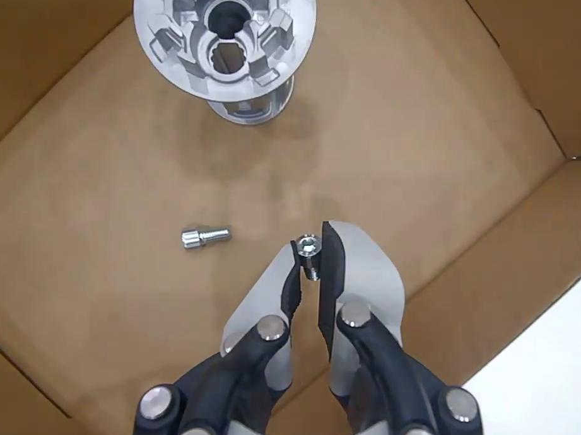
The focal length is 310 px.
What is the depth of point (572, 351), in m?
0.170
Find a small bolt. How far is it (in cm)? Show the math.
Location: (200, 236)
Endpoints: (181, 239), (230, 233)
Size in pixels = sqrt((230 - 181)**2 + (239 - 233)**2) = 49 px
Real size ~ 2.3 cm
Distance from the camera = focal length * real size / size in pixels = 310 * 2.3 / 49 = 14.6 cm
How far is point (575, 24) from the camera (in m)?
0.113
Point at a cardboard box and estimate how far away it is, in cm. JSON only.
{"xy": [494, 102], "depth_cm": 15.8}
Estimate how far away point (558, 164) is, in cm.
16.1
